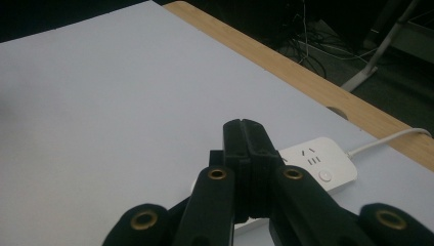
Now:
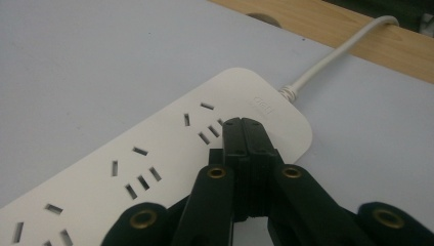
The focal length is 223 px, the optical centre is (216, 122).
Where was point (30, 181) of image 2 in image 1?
hidden
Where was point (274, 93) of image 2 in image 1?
[342, 153]
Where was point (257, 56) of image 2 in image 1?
[332, 133]
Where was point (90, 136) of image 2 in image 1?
hidden
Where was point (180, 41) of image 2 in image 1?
[293, 115]
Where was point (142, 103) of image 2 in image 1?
[273, 141]
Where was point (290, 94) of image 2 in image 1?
[349, 156]
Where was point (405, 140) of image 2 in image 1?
[411, 197]
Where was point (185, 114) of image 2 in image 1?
[302, 151]
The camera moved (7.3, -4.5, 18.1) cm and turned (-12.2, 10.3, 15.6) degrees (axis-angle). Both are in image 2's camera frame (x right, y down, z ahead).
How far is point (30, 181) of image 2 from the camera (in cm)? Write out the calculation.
Same point in image 1: hidden, so can't triangulate
Depth ≈ 12.8 cm
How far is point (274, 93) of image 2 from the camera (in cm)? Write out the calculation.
Same point in image 1: (342, 153)
Lens distortion: small
With the camera's turn undone = (342, 153) rotated by (12.2, -10.3, -15.6) degrees = (292, 78)
Disparity in x = 292 - 274 = 18 px
Pixels from centre = 292 - 216 = 76 px
Depth = (focal length × move right - pixels from centre × move ahead) / disparity = (223 × 7.3 - 76 × 18.1) / 18 = (1627.9 - 1375.6) / 18 = 252.3 / 18 = 14.0 cm
